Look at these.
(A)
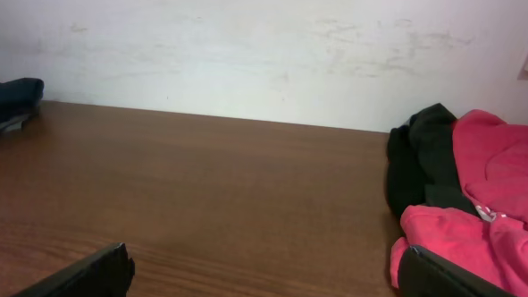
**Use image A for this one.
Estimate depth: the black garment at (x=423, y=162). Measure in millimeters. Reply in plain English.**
446 mm, roughly.

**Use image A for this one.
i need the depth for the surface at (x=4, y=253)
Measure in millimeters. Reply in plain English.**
307 mm or so.

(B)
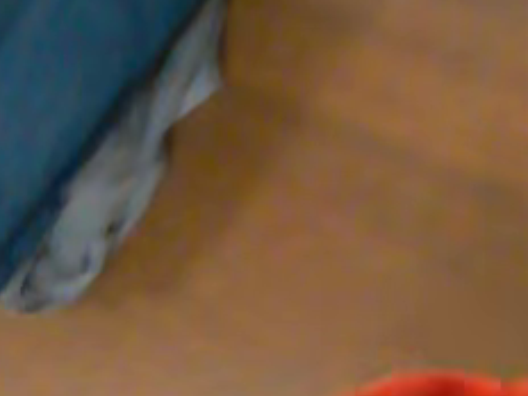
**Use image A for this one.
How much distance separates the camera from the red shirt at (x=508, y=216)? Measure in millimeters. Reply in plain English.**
315 mm, roughly.

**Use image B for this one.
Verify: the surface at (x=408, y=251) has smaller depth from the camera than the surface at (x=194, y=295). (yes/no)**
yes

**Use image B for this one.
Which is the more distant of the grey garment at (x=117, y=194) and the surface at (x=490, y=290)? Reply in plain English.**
I think the grey garment at (x=117, y=194).

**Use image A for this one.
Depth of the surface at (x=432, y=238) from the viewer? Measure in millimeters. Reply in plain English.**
About 291 mm.

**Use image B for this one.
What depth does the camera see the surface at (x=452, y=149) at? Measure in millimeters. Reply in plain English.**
The camera is 311 mm from the surface at (x=452, y=149).

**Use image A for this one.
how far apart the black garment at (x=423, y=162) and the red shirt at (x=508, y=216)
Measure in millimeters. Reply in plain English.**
Just about 143 mm.

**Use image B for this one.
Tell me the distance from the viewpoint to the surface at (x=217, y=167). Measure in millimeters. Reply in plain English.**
Somewhere near 376 mm.

